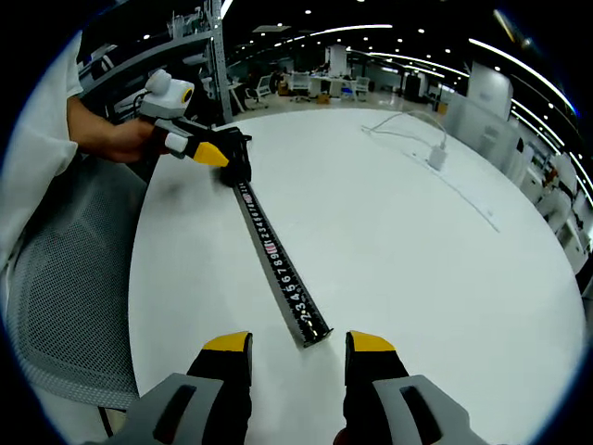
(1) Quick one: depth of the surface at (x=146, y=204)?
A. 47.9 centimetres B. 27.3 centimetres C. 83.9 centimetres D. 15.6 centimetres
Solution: B. 27.3 centimetres
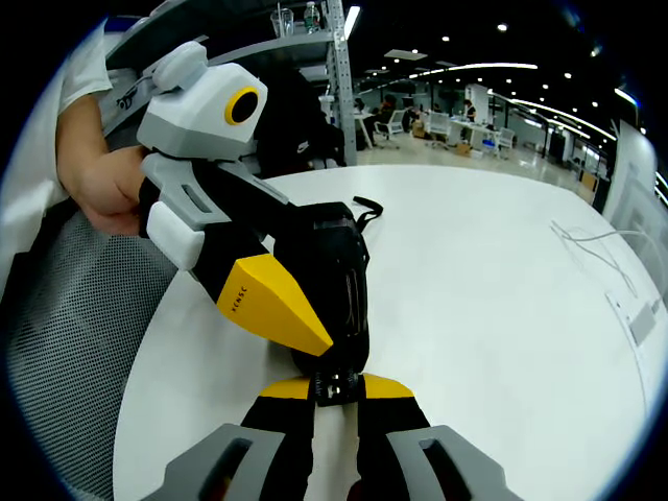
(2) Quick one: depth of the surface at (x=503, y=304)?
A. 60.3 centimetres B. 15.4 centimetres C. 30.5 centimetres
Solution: B. 15.4 centimetres
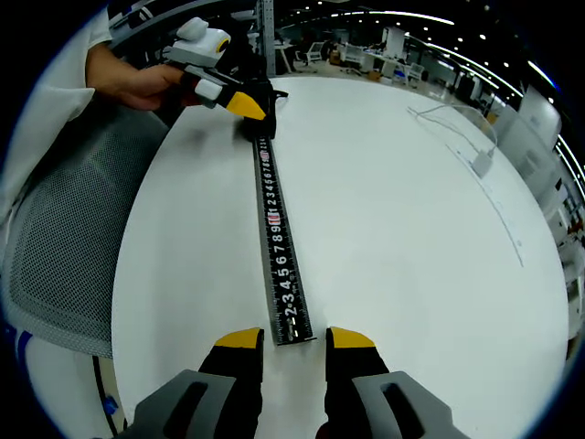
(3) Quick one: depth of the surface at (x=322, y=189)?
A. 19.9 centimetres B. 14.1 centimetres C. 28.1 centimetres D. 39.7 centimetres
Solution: A. 19.9 centimetres
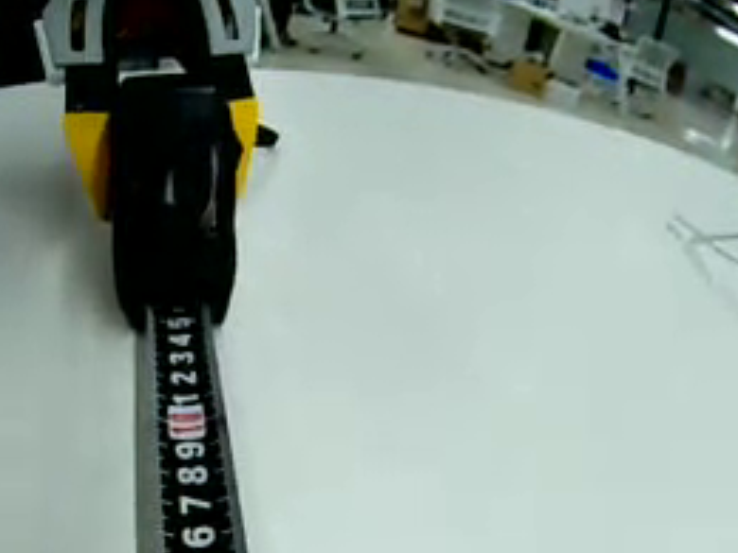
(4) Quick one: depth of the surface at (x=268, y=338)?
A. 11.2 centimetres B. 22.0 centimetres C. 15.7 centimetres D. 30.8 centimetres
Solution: B. 22.0 centimetres
